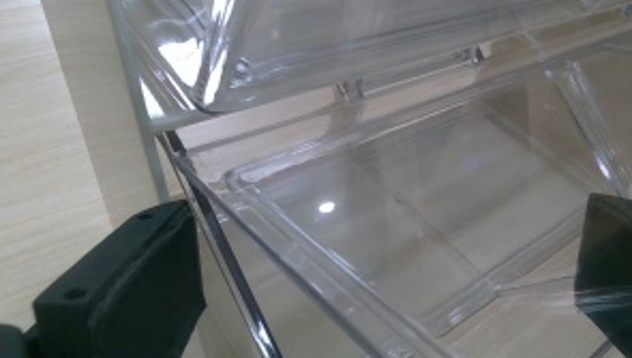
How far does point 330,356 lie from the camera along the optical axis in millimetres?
187

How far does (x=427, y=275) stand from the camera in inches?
8.72

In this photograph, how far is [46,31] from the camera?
339 millimetres

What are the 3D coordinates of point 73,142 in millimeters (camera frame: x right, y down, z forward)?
(-132, -20, 262)

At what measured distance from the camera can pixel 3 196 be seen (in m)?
0.231

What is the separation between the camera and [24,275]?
201 mm

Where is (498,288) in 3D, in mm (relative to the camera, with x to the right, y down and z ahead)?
(89, 53, 219)

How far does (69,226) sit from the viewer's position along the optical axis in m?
0.222

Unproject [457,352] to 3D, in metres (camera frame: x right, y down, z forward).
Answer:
(0.061, 0.074, 0.193)

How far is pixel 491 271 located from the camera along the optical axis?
22.8 cm

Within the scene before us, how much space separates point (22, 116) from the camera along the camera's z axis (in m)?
0.272

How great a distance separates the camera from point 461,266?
0.227m
